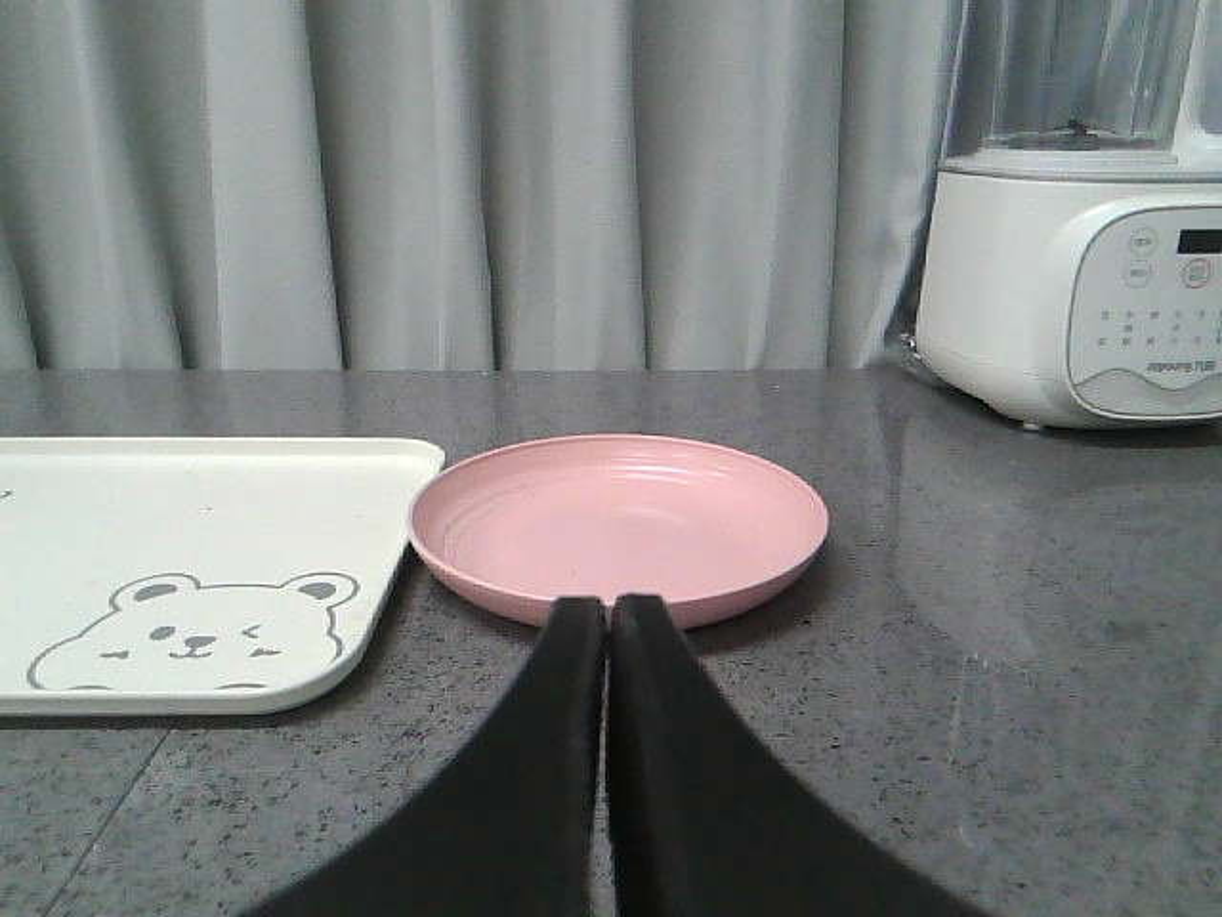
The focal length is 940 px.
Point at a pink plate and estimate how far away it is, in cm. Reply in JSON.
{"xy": [707, 526], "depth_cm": 47.9}
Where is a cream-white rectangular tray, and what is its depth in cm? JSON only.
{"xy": [184, 574], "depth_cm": 43.3}
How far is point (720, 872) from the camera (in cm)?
6.3
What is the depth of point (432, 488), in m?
0.474
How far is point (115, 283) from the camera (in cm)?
77.0
